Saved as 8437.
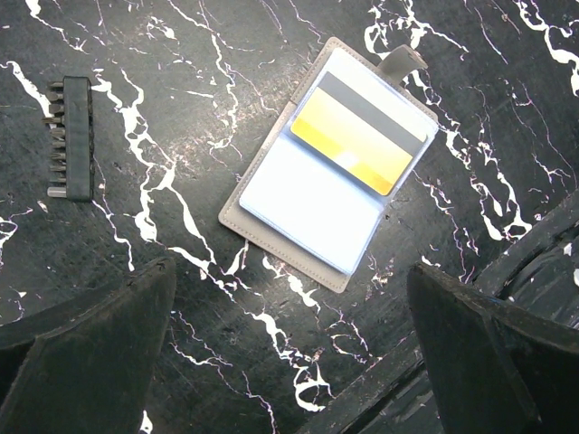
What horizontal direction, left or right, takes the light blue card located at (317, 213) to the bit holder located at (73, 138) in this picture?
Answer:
left
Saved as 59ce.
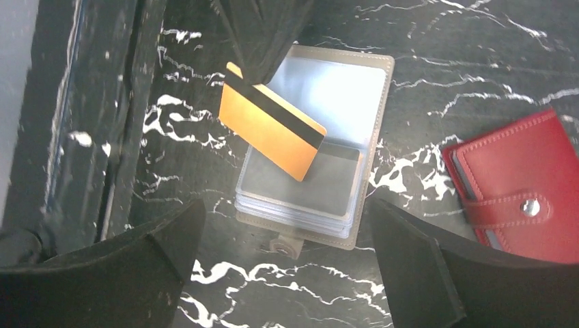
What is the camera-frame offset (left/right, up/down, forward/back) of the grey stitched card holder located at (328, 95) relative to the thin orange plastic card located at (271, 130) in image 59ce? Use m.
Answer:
0.043 to the right, 0.030 up, 0.027 forward
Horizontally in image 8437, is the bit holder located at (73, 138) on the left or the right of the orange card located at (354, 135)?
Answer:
left
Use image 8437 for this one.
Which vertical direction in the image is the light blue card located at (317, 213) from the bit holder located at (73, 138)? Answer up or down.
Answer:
down
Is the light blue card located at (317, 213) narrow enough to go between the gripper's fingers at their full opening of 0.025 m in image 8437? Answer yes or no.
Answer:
no
